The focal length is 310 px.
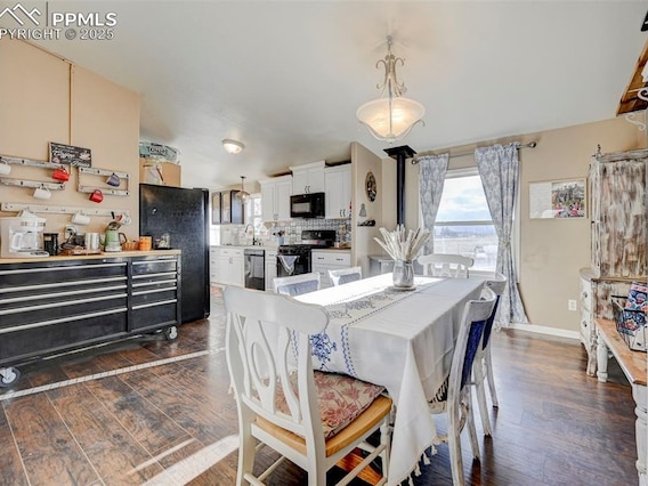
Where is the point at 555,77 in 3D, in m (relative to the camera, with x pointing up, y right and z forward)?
(1.41, 1.97, 2.52)

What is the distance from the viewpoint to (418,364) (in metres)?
1.15

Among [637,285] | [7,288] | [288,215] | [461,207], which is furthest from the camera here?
[288,215]

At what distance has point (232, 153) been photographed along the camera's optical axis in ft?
15.9

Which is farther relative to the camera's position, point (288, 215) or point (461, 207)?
point (288, 215)

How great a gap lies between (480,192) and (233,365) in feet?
12.3

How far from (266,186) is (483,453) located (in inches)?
212

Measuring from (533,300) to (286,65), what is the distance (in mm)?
3699

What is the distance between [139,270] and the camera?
3.16m

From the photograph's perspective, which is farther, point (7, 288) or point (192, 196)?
point (192, 196)

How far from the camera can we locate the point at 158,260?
3305 millimetres

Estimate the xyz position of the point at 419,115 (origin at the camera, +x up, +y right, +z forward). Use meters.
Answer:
(0.90, 0.68, 2.13)

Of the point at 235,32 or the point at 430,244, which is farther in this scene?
the point at 430,244

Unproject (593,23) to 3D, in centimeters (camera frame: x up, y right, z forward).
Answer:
(145, 178, 194)

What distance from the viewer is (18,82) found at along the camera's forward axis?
2763 mm

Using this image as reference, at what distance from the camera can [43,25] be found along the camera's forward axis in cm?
267

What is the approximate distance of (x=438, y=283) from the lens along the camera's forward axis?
7.68ft

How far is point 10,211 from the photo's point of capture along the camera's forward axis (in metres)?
2.73

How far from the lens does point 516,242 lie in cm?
359

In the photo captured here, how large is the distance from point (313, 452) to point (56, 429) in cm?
179

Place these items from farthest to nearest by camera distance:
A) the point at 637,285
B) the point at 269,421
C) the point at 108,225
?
the point at 108,225
the point at 637,285
the point at 269,421

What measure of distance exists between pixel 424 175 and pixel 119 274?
12.3 ft

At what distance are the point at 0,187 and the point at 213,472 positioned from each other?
2.90 metres
